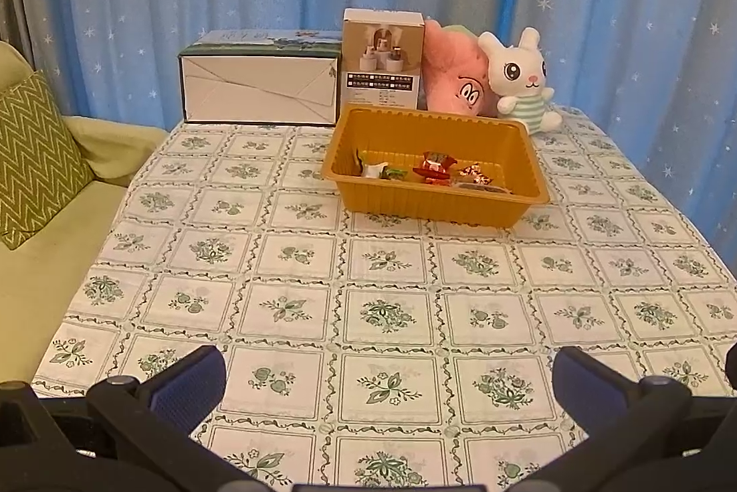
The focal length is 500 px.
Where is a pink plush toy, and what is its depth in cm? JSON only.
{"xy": [453, 57], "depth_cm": 82.7}
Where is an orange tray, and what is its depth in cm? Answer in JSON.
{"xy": [393, 136], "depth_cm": 75.1}
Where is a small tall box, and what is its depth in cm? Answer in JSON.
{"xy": [382, 43], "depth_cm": 78.7}
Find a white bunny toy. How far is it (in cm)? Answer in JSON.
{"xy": [515, 69], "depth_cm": 80.1}
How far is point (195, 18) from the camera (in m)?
1.130
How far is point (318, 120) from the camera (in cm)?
83.5
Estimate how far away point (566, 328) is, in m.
0.490
